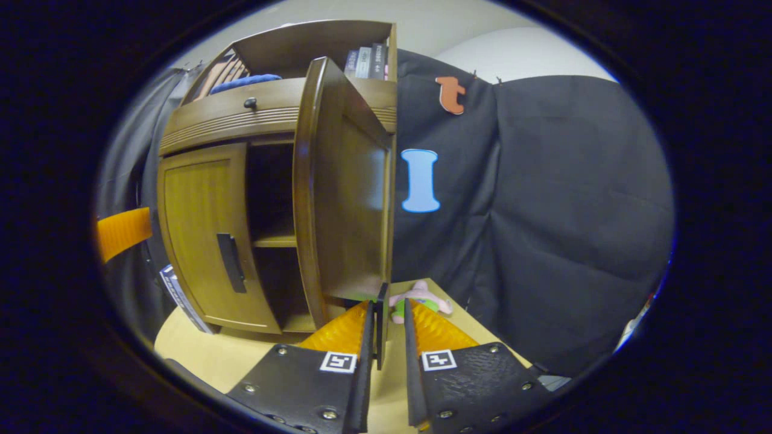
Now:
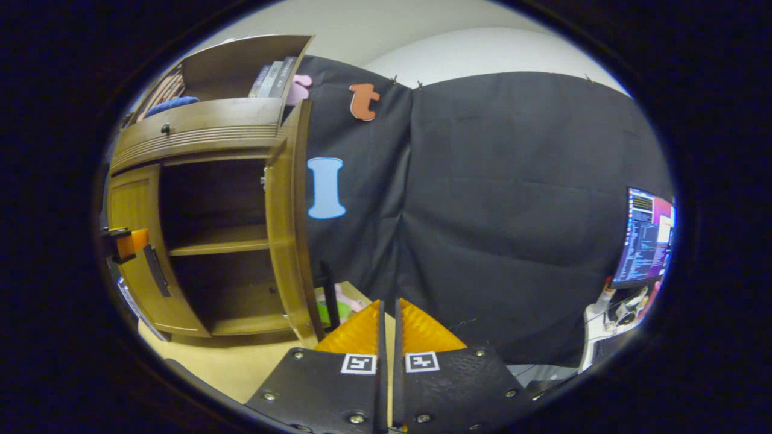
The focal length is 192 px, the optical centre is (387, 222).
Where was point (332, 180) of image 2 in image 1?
[427, 173]
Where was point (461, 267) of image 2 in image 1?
[543, 272]
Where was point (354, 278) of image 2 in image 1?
[437, 275]
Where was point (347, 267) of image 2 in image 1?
[432, 263]
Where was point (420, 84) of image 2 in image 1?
[499, 80]
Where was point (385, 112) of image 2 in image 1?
[472, 107]
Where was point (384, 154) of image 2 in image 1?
[476, 149]
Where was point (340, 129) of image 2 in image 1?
[432, 121]
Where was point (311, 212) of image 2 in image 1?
[405, 205]
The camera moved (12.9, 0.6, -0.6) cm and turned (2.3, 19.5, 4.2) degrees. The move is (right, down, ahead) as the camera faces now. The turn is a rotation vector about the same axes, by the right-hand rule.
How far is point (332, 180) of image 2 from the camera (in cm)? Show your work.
Same point in image 1: (427, 173)
Lens distortion: too large to triangulate
Depth: about 83.4 cm
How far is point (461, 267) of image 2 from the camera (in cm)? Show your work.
Same point in image 1: (543, 272)
Lens distortion: too large to triangulate
Depth: about 82.8 cm
